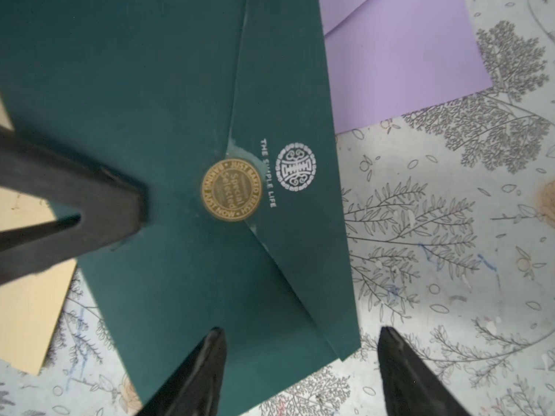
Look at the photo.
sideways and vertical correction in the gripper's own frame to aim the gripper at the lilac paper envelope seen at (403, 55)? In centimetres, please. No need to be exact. 6 centimetres to the right and 9 centimetres up.
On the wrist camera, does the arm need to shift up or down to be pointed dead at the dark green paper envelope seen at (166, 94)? Up.
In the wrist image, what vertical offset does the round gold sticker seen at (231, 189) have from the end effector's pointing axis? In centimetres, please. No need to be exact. 5 centimetres up.
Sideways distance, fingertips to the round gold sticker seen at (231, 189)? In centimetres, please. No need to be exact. 3 centimetres to the left.
